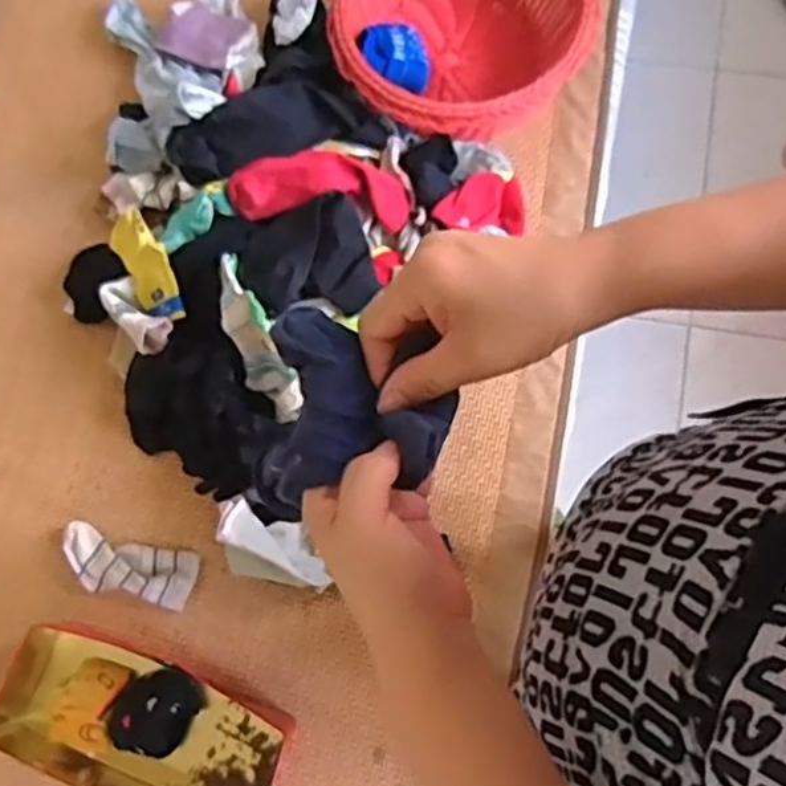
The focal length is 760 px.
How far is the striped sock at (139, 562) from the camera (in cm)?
85.6
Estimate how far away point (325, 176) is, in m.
0.80
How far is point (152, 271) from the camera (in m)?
0.83
